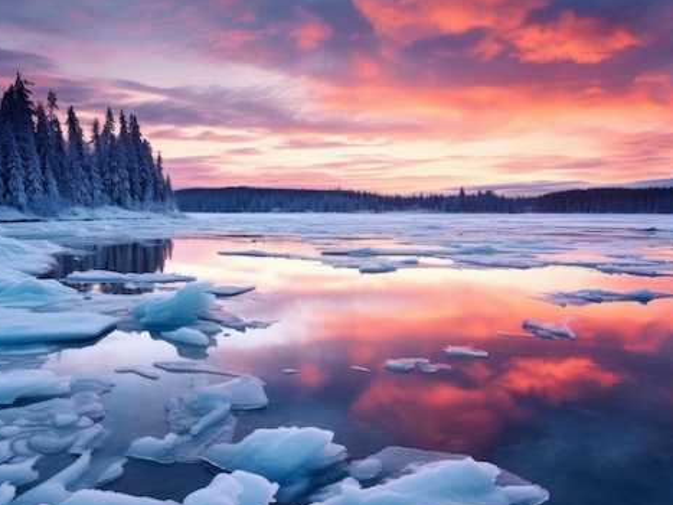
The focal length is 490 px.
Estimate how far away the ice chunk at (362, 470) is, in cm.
353.3
